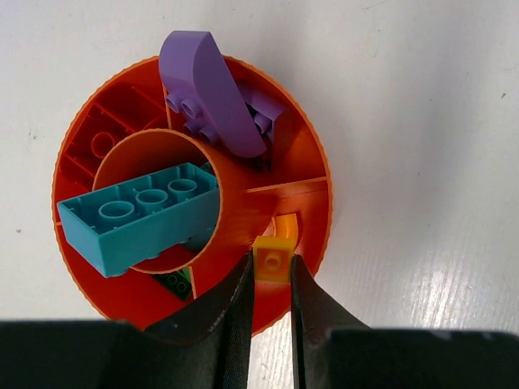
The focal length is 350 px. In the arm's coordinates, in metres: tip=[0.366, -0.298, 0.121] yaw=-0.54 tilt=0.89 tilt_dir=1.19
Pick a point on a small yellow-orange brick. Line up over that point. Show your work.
Small yellow-orange brick: pixel (273, 257)
Spot straight below the gripper: (273, 260)
Error right in the image: about 0.001 m
Error up in the image: about 0.002 m
Image right, in the arm's axes = (cos(yaw), sin(yaw)) = (cos(-0.54), sin(-0.54)) = (0.858, -0.514)
Image up, in the arm's axes = (-sin(yaw), cos(yaw)) = (0.514, 0.858)
Move = error right * image right + error up * image up = 0.001 * (0.858, -0.514) + 0.002 * (0.514, 0.858) = (0.002, 0.001) m
Goal = tip + move = (0.366, -0.298) + (0.002, 0.001) = (0.368, -0.297) m
Distance to move = sqrt(0.002^2 + 0.001^2) = 0.002 m
Lined up before moving (within 0.02 m)? 0.002 < 0.02, so yes
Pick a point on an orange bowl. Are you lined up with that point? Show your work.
Orange bowl: pixel (315, 225)
Spot straight below the gripper: (273, 260)
Error right in the image: about 0.012 m
Error up in the image: about 0.014 m
Image right, in the arm's axes = (cos(yaw), sin(yaw)) = (cos(-0.54), sin(-0.54)) = (0.858, -0.514)
Image up, in the arm's axes = (-sin(yaw), cos(yaw)) = (0.514, 0.858)
Move = error right * image right + error up * image up = 0.012 * (0.858, -0.514) + 0.014 * (0.514, 0.858) = (0.017, 0.006) m
Goal = tip + move = (0.366, -0.298) + (0.017, 0.006) = (0.383, -0.292) m
Distance to move = sqrt(0.017^2 + 0.006^2) = 0.018 m
Lined up (within 0.02 m)? 0.018 < 0.02, so yes
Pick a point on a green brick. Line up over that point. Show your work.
Green brick: pixel (176, 284)
Spot straight below the gripper: (273, 260)
Error right in the image: about -0.082 m
Error up in the image: about -0.027 m
Image right, in the arm's axes = (cos(yaw), sin(yaw)) = (cos(-0.54), sin(-0.54)) = (0.858, -0.514)
Image up, in the arm's axes = (-sin(yaw), cos(yaw)) = (0.514, 0.858)
Move = error right * image right + error up * image up = -0.082 * (0.858, -0.514) + (-0.027) * (0.514, 0.858) = (-0.084, 0.019) m
Goal = tip + move = (0.366, -0.298) + (-0.084, 0.019) = (0.282, -0.279) m
Distance to move = sqrt((-0.084)^2 + 0.019^2) = 0.086 m
Lined up before moving (within 0.02 m)? 0.086 >= 0.02, so no
